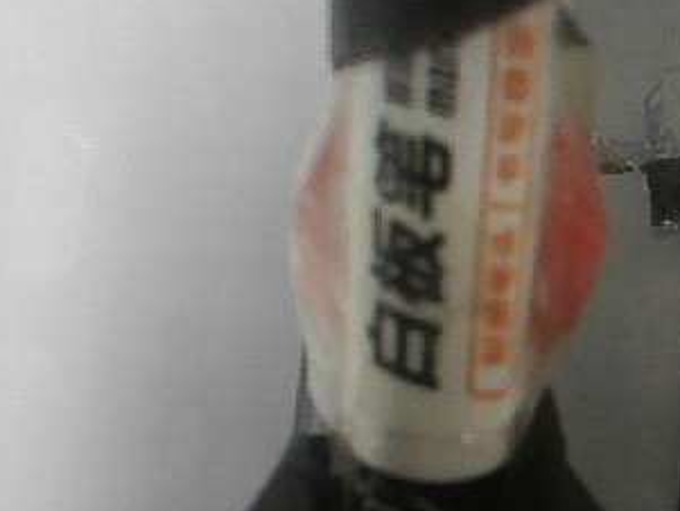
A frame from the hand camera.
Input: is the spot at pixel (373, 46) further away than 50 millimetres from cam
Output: yes
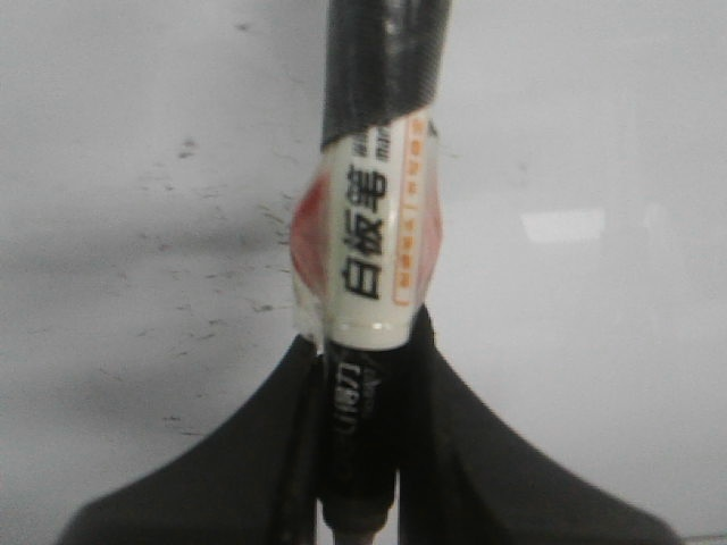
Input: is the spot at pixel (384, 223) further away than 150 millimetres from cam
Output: no
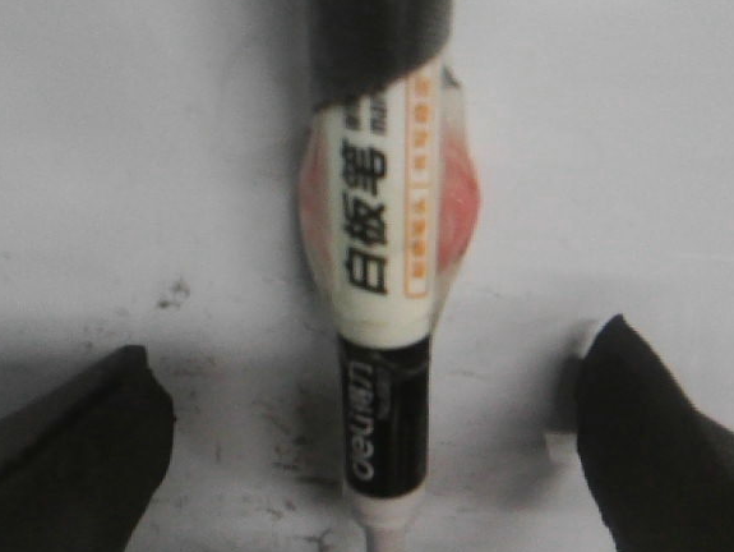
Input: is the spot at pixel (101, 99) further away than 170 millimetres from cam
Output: no
